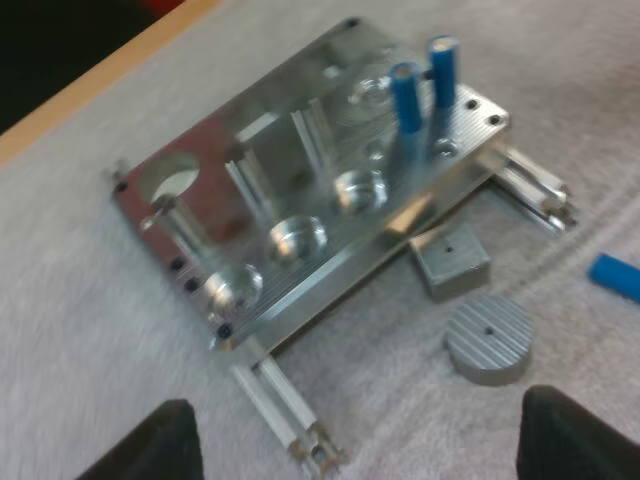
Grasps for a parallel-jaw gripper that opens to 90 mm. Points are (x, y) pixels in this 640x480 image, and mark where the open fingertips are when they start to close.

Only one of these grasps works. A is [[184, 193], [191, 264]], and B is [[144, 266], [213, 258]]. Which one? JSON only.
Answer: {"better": "A", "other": "misses"}

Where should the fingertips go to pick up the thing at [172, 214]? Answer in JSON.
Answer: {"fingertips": [[161, 247], [209, 211]]}

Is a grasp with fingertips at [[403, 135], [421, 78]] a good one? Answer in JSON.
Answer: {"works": false, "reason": "blocked"}

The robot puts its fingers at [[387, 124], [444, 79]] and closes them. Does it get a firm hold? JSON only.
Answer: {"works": false, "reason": "blocked"}

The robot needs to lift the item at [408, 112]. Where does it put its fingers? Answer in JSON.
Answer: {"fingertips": [[369, 99], [452, 113]]}

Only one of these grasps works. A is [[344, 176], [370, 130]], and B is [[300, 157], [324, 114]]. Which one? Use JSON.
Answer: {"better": "B", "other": "misses"}

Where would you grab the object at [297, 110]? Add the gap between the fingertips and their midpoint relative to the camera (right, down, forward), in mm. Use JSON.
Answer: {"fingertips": [[294, 130], [336, 142]], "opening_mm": 35, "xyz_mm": [-12, -80, 424]}

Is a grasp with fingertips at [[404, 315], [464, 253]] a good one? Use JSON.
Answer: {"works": false, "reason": "finger_hits_object"}

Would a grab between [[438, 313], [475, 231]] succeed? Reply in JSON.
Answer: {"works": true}

